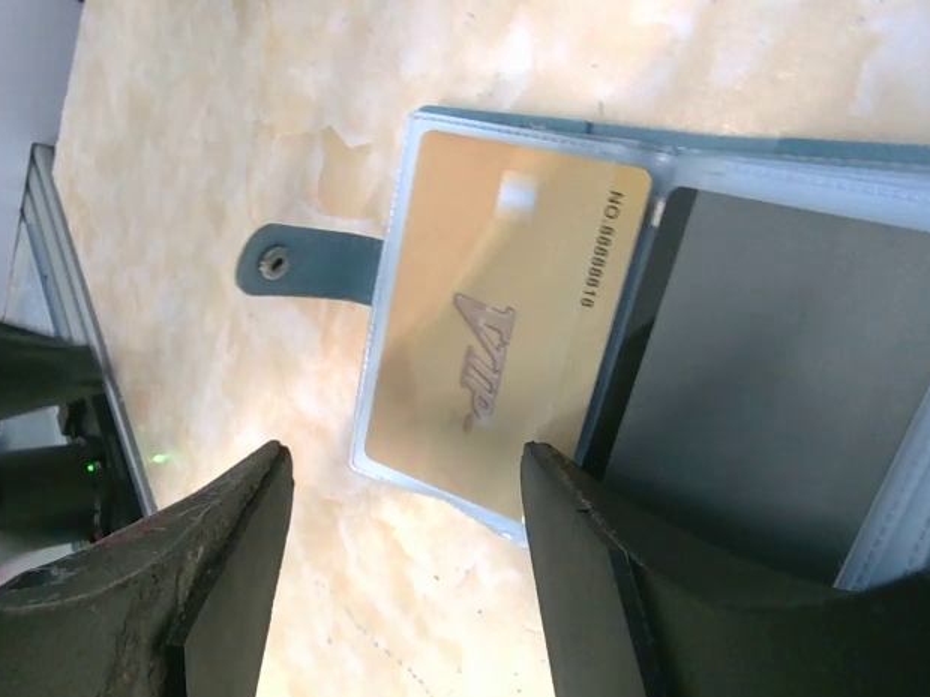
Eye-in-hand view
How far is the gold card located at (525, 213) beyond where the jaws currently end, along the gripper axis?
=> about 4.2 cm
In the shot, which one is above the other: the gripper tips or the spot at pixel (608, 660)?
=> the gripper tips
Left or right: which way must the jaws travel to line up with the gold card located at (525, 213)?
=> right
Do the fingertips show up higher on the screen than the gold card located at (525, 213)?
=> no
